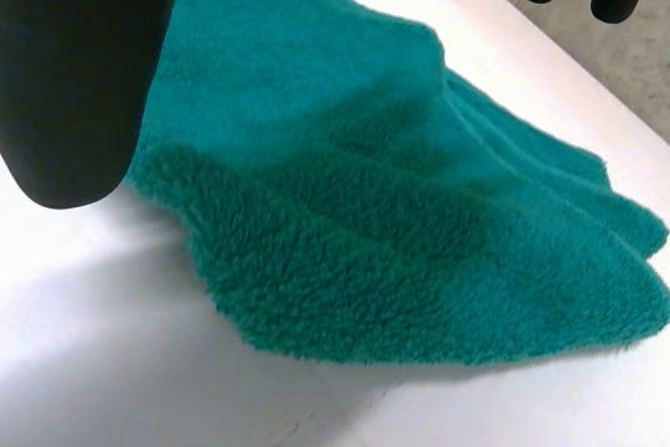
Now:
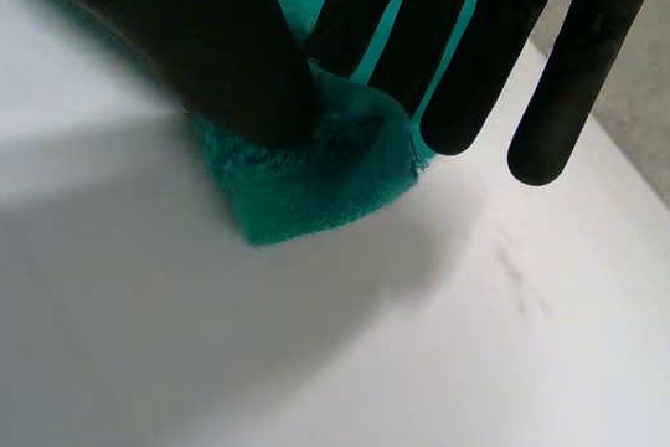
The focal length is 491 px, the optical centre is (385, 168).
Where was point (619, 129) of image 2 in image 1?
out of view
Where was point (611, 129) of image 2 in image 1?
out of view
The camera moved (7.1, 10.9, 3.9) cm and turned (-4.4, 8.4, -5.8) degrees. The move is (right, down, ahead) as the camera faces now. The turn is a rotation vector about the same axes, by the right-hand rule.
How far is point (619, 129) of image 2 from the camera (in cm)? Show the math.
Match in image 1: out of view, so can't triangulate
Depth by eye ~ 53.6 cm
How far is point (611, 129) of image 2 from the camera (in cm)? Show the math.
Match in image 1: out of view, so can't triangulate
Depth by eye ~ 54.0 cm
